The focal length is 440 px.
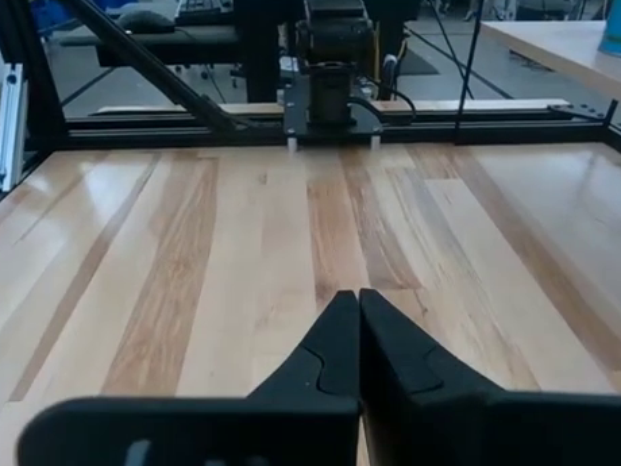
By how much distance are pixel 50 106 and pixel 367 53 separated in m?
0.396

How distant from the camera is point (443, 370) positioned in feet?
0.212

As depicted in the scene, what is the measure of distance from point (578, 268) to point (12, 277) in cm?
46.7

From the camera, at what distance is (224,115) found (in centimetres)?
56.4

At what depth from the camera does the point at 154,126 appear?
600mm

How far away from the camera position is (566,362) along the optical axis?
0.280 meters

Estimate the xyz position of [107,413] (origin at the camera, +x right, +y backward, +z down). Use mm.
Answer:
(-16, -33, 14)

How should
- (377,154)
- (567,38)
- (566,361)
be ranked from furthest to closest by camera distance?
(377,154)
(567,38)
(566,361)

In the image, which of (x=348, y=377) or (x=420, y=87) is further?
(x=420, y=87)

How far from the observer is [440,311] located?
1.053ft

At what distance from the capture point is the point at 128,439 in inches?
1.33

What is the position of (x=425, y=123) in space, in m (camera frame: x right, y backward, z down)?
(0.158, -0.600, -0.150)

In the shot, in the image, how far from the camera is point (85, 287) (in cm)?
34.4

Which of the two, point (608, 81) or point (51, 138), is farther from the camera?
point (51, 138)

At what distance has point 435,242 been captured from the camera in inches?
15.47

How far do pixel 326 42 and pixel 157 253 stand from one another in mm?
303

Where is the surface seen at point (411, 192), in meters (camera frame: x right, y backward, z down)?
(0.108, -0.470, -0.043)

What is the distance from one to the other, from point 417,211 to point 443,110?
0.812ft

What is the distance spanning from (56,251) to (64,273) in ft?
0.121

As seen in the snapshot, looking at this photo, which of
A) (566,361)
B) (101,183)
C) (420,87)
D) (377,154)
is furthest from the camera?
(420,87)

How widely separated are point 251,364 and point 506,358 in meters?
0.166

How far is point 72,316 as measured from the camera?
0.317 metres

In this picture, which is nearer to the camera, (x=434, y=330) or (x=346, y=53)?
(x=434, y=330)
